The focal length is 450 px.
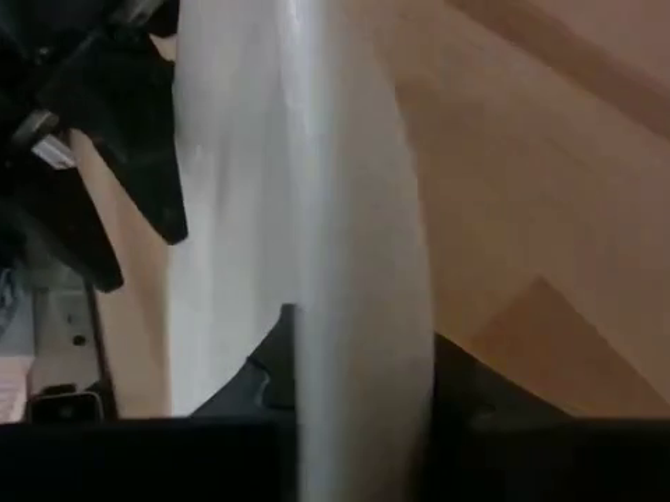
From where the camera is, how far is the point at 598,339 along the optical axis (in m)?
0.113

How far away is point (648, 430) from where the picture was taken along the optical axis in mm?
35

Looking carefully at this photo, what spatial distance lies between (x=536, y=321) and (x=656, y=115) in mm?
59

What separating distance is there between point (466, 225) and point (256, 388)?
0.318 feet

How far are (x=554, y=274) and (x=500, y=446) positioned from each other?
0.084 m

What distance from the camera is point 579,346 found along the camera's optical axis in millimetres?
116

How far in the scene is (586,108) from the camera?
12.3cm

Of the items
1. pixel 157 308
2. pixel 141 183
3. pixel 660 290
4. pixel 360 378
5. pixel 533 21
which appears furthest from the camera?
pixel 157 308

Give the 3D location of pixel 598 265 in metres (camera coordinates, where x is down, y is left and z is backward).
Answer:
(0.004, -0.067, -0.116)

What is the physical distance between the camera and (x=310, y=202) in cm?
6.8

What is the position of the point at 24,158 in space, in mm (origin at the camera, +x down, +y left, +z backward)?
(-42, 139, -198)

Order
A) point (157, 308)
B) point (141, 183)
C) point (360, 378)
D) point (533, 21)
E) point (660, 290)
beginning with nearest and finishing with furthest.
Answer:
1. point (360, 378)
2. point (660, 290)
3. point (533, 21)
4. point (141, 183)
5. point (157, 308)

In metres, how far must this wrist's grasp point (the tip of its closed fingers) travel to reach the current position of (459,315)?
0.043

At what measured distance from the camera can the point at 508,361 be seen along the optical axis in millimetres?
127

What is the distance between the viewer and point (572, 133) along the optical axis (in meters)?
0.124

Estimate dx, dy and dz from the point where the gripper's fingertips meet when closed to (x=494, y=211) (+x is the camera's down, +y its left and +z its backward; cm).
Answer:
(-3.0, -4.0, -2.7)

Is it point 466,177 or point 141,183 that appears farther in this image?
point 141,183

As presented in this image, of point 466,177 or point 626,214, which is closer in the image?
point 626,214

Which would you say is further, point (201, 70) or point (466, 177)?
point (201, 70)

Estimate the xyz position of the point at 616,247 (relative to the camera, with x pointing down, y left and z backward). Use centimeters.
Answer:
(-0.1, -7.0, -11.3)

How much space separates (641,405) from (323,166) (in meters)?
0.095

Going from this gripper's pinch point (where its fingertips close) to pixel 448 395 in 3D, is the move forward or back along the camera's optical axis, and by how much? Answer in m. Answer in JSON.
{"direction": "back", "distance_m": 0.044}

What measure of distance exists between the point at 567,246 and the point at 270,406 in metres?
0.095

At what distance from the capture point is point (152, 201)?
196mm

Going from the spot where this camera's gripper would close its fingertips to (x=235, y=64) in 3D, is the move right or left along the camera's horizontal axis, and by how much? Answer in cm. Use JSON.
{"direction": "left", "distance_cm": 5.2}

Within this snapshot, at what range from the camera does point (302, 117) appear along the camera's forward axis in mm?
70

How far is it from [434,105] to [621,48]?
5.6 centimetres
